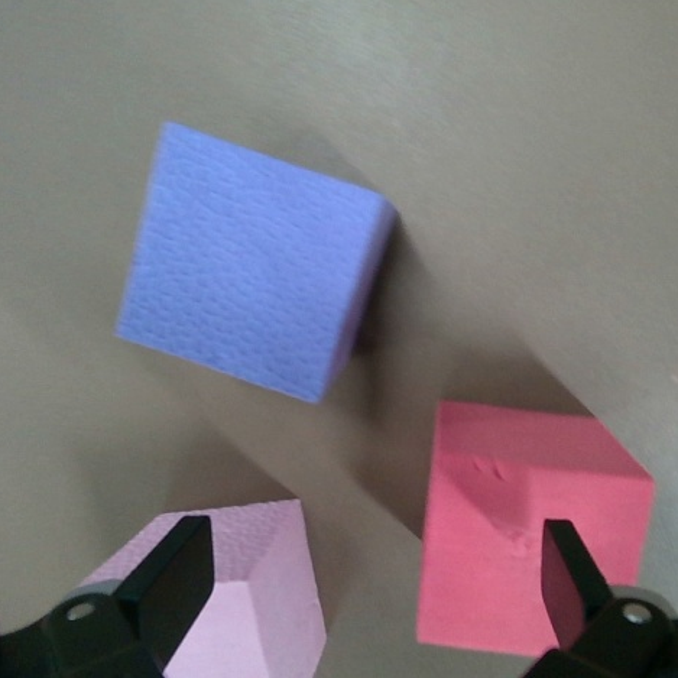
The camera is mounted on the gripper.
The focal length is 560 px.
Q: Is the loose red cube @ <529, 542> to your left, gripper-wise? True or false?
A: false
